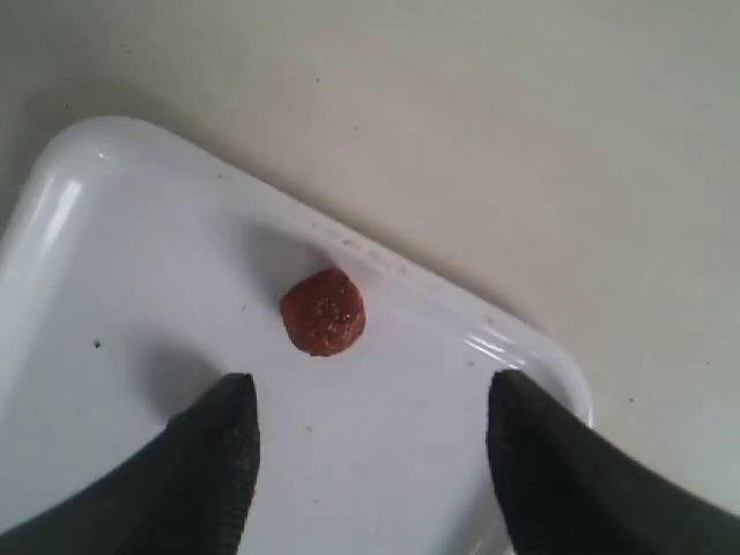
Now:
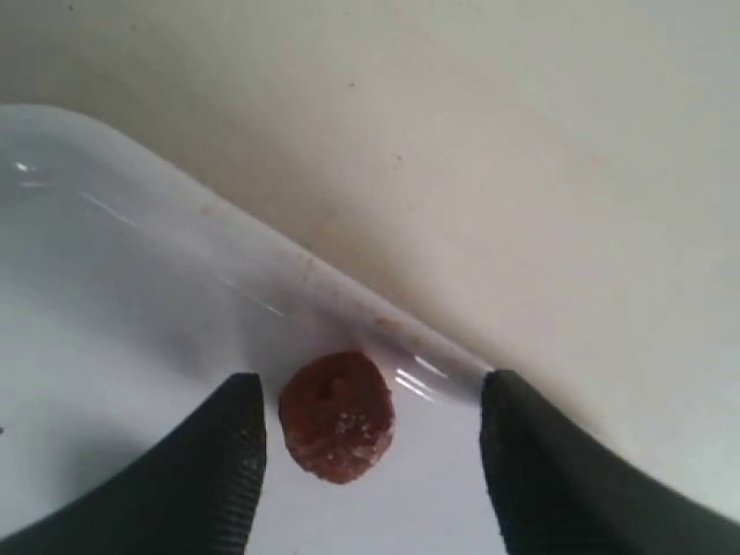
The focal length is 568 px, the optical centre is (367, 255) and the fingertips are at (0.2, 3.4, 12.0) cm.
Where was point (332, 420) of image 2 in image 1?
[320, 316]
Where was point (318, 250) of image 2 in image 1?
[300, 196]
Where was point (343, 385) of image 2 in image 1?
[327, 292]
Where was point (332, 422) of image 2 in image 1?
[320, 317]
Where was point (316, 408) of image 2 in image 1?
[308, 309]
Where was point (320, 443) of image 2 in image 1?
[312, 331]
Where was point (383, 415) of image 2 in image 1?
[356, 308]
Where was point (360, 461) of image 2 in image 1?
[341, 340]
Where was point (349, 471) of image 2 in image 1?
[334, 347]
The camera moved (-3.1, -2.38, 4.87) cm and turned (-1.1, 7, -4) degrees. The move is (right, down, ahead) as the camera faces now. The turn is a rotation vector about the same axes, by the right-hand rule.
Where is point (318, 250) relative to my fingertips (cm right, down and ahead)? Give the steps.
Match in image 1: (300, 196)
Lens distortion: small
With the camera's turn undone = (300, 196) rotated by (1.1, -7, 4) degrees = (233, 176)
Parallax in x = 233 - 318 = -85 px
Pixels from centre = 233 - 367 = -134 px
Depth = (focal length * move right - pixels from centre * move ahead) / parallax = (568 * (-3.1) - (-134) * 4.87) / (-85) = (-1760.8 - (-652.58)) / (-85) = -1108.22 / (-85) = 13.0 cm
Right of the camera = (x - centre x) * depth / focal length = (318 - 367) * 13.0 / 568 = -1.1 cm
Down from the camera = (y - centre y) * depth / focal length = (250 - 255) * 13.0 / 568 = -0.1 cm
Offset = (right, down, depth) - fingertips = (-1.1, -0.1, 13.0) - (0.2, 3.4, 12.0) = (-1.3, -3.5, 1.0) cm
If I closed now, would that point be between the fingertips? no
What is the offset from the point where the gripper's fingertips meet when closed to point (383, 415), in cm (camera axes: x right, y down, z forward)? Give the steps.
Match in image 1: (356, 308)
Lens distortion: small
With the camera's turn undone = (356, 308) rotated by (1.1, -7, 4) degrees = (283, 294)
Parallax in y = 294 - 415 = -121 px
Pixels from centre = 294 - 255 = 39 px
Depth = (focal length * move down - pixels from centre * move ahead) / parallax = (568 * (-2.38) - 39 * 4.87) / (-121) = (-1351.84 - 189.93) / (-121) = -1541.77 / (-121) = 12.7 cm
Right of the camera = (x - centre x) * depth / focal length = (383 - 367) * 12.7 / 568 = 0.4 cm
Down from the camera = (y - centre y) * depth / focal length = (415 - 255) * 12.7 / 568 = 3.6 cm
Offset = (right, down, depth) - fingertips = (0.4, 3.6, 12.7) - (0.2, 3.4, 12.0) = (0.2, 0.2, 0.7) cm
If I closed now, would that point be between the fingertips? maybe
